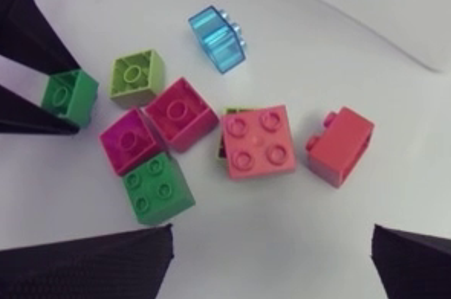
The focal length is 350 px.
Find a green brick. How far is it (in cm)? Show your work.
Pixel: (156, 185)
Edges: (145, 164), (169, 217)
Size in pixels = √((169 - 145)² + (217 - 164)²) = 58 px
Actual size ≈ 3.3 cm
Distance = focal length × actual size / size in pixels = 350 × 3.3 / 58 = 19.9 cm
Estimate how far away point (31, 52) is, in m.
0.168
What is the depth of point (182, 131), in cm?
19.2
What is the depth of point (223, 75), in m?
0.227
